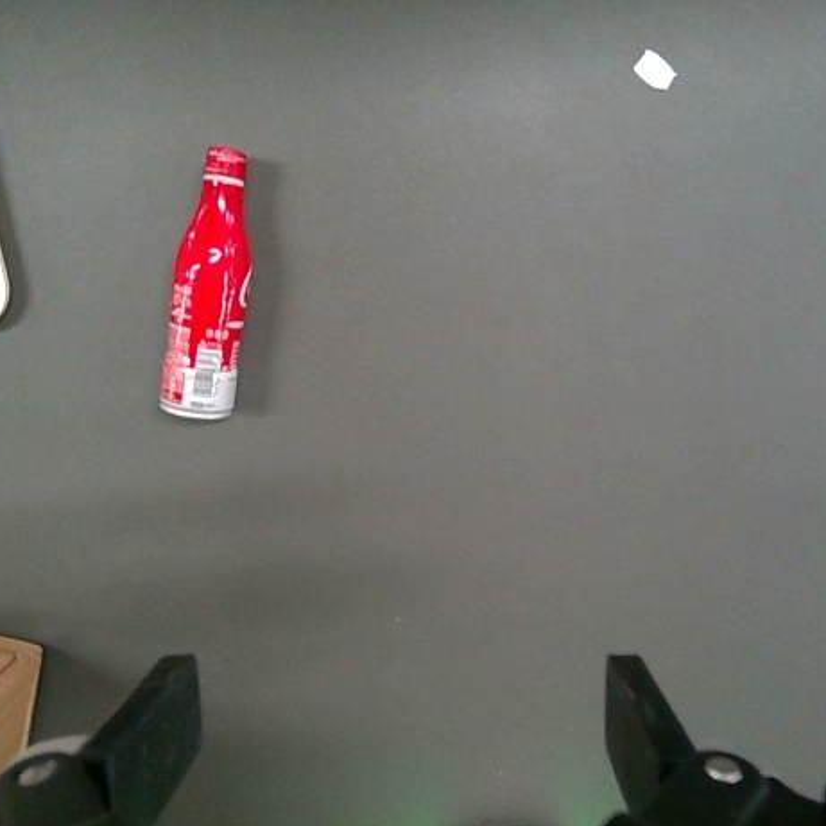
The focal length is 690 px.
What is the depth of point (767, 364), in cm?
55.3
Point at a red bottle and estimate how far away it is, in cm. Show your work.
Location: (212, 260)
Edges: (195, 418), (226, 148)
Apparent span = √((226 - 195)² + (418 - 148)²) = 272 px
Real span ≈ 18.7 cm
Distance = focal length · real span / apparent span = 690 · 18.7 / 272 = 47.4 cm
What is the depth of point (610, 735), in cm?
13.6
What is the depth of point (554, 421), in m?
0.555
